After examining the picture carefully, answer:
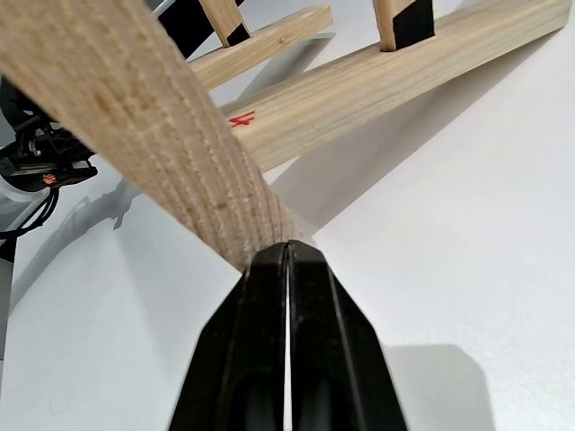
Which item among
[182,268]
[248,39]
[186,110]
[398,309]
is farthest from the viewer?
[248,39]

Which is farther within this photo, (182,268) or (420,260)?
(182,268)

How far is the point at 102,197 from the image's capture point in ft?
1.26

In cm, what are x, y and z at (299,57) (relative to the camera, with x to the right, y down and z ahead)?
(1.4, -19.8, 31.2)

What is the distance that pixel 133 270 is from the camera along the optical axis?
24.7 centimetres

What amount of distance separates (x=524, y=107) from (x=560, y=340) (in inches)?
4.67

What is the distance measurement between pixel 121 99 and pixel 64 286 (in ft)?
1.08

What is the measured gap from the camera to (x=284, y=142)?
0.12 meters

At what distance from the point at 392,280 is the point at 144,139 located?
115 millimetres

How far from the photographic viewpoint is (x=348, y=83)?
0.12 metres

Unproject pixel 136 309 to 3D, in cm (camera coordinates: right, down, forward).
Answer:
(-11.9, 6.2, 21.6)

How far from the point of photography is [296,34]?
0.876ft

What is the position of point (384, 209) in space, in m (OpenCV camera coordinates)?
(0.055, -0.012, 0.152)

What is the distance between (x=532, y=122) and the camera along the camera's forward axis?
13.6 cm

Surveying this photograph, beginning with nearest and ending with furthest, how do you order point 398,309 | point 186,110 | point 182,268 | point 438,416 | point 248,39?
point 186,110 < point 438,416 < point 398,309 < point 182,268 < point 248,39

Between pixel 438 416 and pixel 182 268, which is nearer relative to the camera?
pixel 438 416

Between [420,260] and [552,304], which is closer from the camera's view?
[552,304]

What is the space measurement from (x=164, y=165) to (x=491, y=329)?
12.5 centimetres

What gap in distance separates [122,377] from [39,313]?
0.647 ft

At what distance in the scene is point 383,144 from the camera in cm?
17.8

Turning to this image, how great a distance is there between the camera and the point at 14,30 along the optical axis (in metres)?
0.05

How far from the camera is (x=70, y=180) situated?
0.872 ft

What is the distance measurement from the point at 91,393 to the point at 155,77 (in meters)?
0.22
